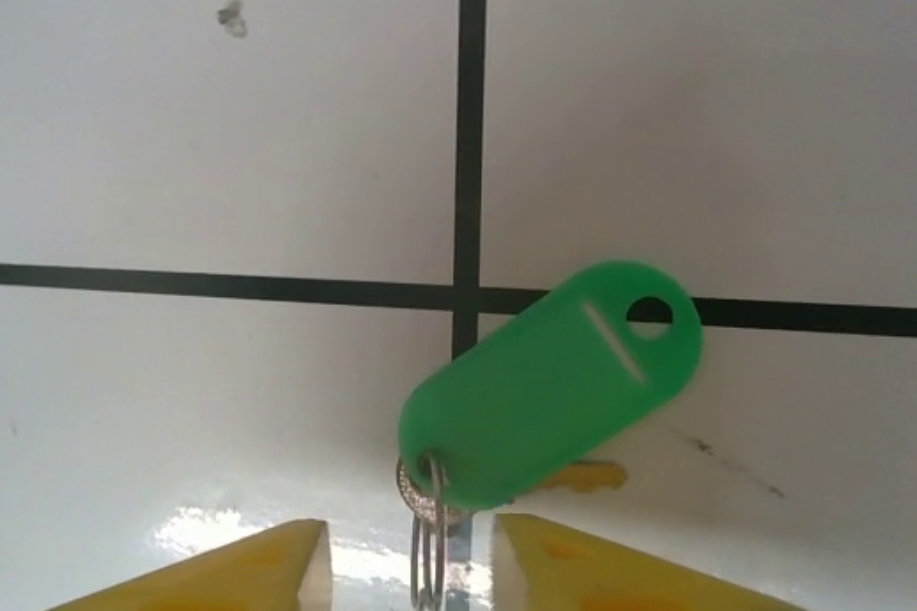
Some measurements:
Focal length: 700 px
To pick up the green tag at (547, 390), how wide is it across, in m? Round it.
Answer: Around 0.02 m.
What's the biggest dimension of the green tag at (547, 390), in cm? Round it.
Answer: Around 5 cm.
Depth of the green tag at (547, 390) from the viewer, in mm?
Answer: Around 102 mm.
